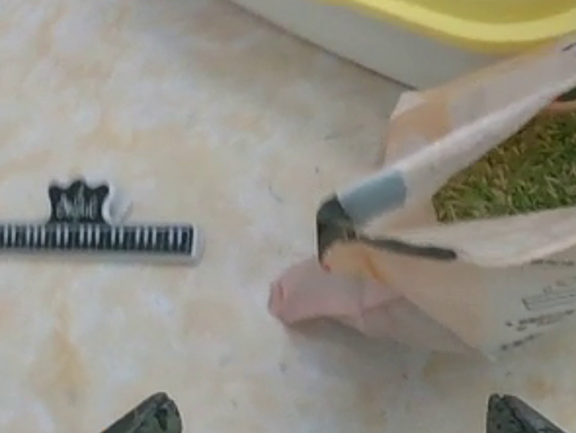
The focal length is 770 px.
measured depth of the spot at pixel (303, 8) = 0.455 meters.
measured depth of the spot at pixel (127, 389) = 0.384 meters.
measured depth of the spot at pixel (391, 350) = 0.363 meters.
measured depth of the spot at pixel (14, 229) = 0.452 meters.
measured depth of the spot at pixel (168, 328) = 0.399 meters.
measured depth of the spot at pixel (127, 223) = 0.431 meters.
